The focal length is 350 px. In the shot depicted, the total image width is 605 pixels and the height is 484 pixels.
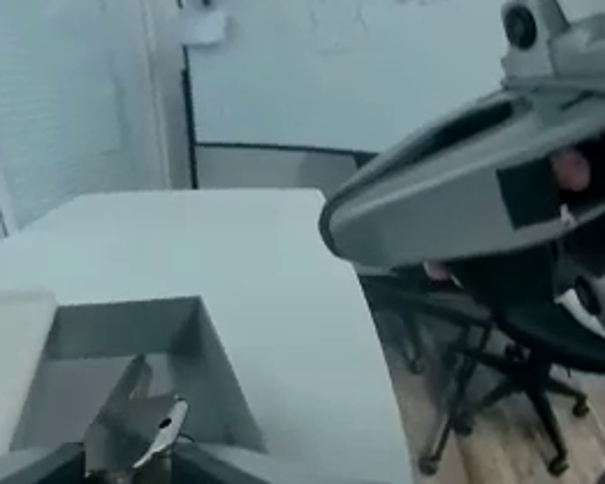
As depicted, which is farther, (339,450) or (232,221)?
(232,221)

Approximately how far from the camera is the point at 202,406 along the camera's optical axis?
234 mm

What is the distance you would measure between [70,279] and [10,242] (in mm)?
249

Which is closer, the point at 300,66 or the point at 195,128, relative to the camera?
the point at 300,66

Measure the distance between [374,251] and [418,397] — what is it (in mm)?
1537

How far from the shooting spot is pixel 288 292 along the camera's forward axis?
405 millimetres

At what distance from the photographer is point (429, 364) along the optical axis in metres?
1.661

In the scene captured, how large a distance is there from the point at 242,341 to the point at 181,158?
1468 mm

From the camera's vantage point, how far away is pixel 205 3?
1.225m

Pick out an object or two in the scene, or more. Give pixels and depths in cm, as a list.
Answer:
- container [126,339]: 25.4 cm

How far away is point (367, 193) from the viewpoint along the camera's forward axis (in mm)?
134

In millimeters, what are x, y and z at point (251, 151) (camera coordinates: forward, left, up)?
(1574, 207, 402)

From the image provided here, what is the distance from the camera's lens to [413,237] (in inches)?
4.95

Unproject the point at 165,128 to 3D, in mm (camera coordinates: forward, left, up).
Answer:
(1540, 597, 551)

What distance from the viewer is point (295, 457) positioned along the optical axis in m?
0.210

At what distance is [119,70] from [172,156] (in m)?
0.549

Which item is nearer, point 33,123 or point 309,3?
point 33,123

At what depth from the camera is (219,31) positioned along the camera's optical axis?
1239 millimetres
